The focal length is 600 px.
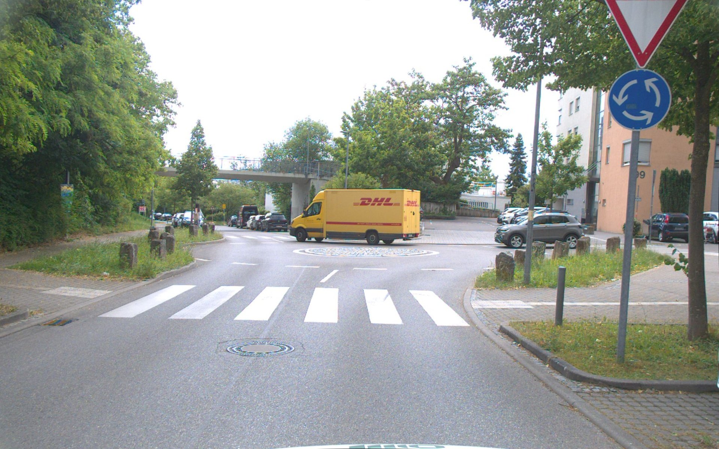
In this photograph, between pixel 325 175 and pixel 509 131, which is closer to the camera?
pixel 509 131

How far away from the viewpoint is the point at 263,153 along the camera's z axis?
69.3 metres

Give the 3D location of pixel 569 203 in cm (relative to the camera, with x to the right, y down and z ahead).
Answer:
(2038, -164, 6032)

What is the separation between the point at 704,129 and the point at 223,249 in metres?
19.9

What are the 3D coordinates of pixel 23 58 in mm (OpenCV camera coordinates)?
(-4663, -2110, 8232)

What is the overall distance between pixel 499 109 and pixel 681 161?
24554 millimetres

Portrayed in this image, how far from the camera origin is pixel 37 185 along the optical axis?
773 inches

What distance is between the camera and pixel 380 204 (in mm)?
30073

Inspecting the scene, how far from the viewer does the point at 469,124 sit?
63645 mm

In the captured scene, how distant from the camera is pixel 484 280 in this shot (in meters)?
13.9

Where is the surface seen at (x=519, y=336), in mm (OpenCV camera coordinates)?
(1968, 1410, 7721)

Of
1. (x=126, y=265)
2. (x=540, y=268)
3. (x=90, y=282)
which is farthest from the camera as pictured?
(x=540, y=268)

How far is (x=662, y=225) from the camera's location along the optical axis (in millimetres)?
33578

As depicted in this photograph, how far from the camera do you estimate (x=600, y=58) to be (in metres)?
8.13

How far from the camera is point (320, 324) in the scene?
8.60m

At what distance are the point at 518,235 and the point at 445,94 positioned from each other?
36.2 metres

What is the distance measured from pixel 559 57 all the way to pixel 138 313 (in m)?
6.89

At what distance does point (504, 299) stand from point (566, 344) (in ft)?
14.9

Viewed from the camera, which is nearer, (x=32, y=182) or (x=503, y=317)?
(x=503, y=317)

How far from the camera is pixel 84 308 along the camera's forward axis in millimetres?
9300

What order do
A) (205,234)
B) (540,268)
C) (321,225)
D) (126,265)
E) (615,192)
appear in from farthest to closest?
(615,192)
(321,225)
(205,234)
(540,268)
(126,265)

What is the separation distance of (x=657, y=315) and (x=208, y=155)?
3435cm

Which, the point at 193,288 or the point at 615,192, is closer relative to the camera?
the point at 193,288
